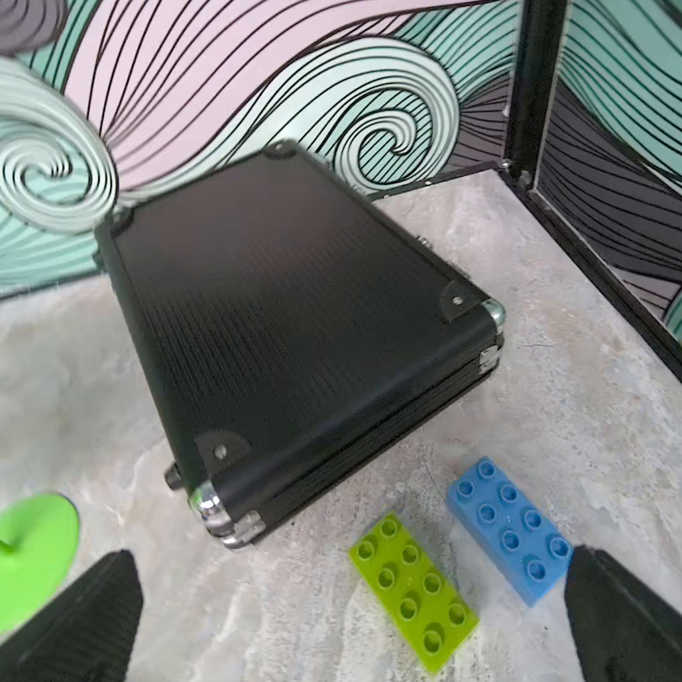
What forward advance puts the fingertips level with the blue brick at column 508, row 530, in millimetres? 104 mm
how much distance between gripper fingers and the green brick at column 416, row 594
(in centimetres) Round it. 15 cm
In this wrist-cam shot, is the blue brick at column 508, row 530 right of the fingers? yep
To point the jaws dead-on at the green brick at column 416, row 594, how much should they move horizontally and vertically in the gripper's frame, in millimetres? right: 36 mm / down: 124 mm
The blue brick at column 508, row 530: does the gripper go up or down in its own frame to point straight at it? down
